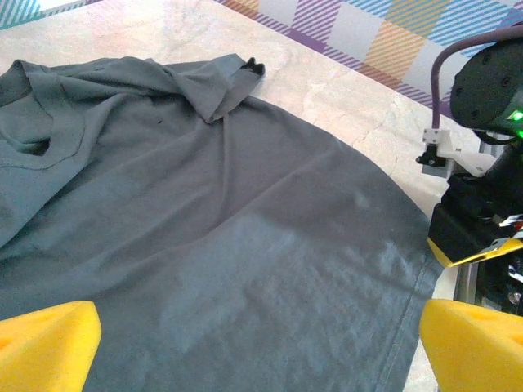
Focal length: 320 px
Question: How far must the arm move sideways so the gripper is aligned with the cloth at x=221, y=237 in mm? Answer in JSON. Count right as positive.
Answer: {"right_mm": -37}

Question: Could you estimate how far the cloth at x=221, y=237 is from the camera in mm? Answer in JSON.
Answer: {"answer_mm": 331}

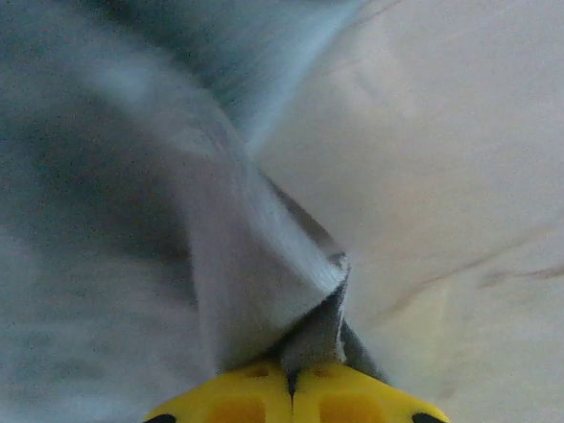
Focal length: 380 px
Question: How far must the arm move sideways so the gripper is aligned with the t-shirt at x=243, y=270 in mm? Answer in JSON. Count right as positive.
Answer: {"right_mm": -10}

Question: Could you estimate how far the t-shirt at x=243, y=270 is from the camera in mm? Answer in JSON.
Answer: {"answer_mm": 77}

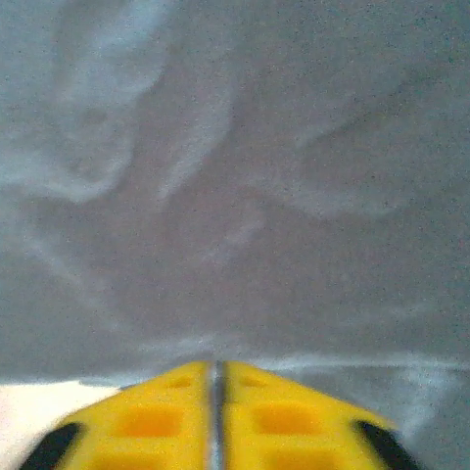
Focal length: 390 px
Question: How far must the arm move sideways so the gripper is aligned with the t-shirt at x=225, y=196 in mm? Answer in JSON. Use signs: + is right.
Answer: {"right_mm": 5}

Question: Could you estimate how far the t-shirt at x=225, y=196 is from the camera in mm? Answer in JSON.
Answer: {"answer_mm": 168}

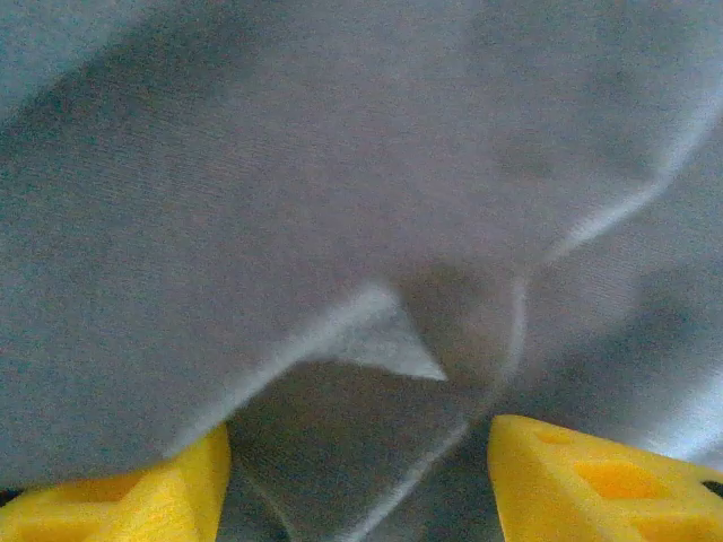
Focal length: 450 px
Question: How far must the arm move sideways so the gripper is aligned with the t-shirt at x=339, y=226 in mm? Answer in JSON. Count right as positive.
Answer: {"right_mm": -4}

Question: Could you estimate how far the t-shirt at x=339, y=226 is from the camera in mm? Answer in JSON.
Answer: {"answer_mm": 88}

